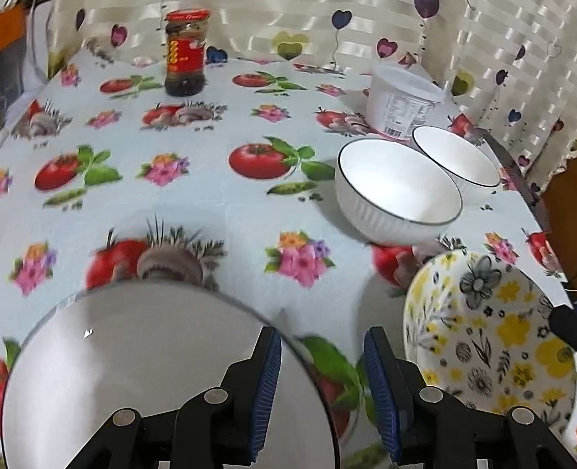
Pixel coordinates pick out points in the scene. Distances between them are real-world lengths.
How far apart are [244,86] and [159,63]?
0.722 feet

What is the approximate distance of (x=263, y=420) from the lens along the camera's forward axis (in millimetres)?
77

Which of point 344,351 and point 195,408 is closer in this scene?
point 195,408

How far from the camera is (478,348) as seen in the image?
0.208 m

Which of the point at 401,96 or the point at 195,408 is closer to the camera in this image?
the point at 195,408

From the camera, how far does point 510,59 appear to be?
0.514 meters

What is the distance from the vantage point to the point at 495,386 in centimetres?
18.6

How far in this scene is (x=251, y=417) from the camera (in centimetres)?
7.0

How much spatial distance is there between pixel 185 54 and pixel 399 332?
0.439 metres

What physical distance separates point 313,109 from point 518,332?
400mm

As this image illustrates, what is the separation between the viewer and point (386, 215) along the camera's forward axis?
220 millimetres

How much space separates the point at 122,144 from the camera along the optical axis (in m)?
0.332

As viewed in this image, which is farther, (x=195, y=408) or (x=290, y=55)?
(x=290, y=55)

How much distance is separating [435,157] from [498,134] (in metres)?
0.641

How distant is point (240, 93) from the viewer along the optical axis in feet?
1.497

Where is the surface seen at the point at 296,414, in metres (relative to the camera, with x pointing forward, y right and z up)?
(0.127, 0.002, -0.083)

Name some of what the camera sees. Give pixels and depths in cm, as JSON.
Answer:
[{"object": "white plate", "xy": [160, 399], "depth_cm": 14.5}, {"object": "dark sauce jar", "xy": [184, 53], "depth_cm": 37.7}, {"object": "white plastic tub", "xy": [402, 101], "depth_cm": 37.6}]

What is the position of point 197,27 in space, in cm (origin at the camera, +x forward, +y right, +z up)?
(35.6, -13.4, 29.0)
